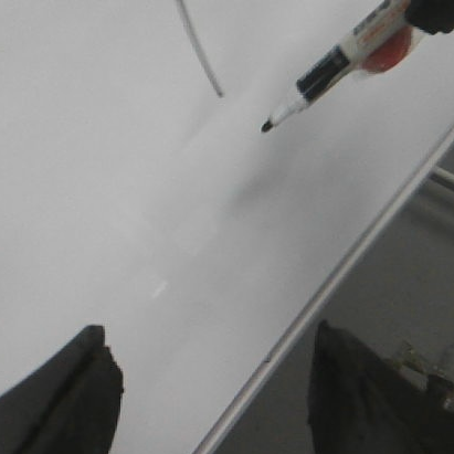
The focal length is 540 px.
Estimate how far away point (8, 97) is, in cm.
29.3
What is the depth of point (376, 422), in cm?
8.8
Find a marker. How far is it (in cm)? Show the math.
Pixel: (384, 21)
Opposite edges: (326, 54), (344, 75)
Size in the image = sqrt((344 - 326)**2 + (75 - 54)**2) = 28 px
Real size ~ 1.4 cm
Depth = focal length * real size / size in the image = 540 * 1.4 / 28 = 27.0 cm
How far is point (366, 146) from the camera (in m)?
0.461
